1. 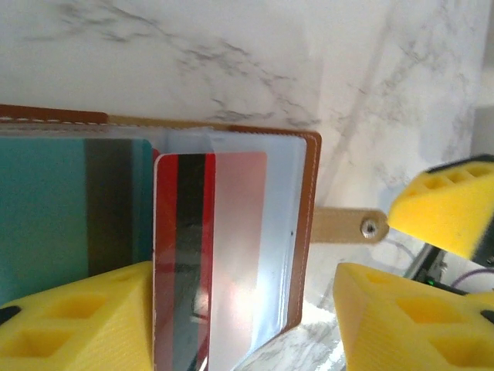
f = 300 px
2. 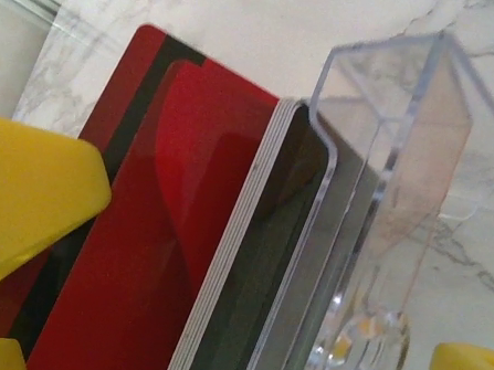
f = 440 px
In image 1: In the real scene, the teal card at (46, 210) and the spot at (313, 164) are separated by 11.7 cm, point to point.
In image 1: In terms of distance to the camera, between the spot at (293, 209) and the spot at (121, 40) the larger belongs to the spot at (293, 209).
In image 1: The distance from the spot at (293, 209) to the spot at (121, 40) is 9.3 cm.
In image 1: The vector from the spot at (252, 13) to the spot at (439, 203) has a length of 13.4 cm.
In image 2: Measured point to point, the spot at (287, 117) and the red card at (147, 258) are 4.4 cm apart.
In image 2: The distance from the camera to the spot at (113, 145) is 9.9 cm.
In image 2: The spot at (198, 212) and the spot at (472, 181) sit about 10.3 cm from each other.
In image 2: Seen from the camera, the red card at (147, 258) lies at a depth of 9.7 cm.
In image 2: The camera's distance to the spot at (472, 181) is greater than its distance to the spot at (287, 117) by 7.2 cm.
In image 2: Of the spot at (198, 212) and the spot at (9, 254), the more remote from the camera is the spot at (198, 212).
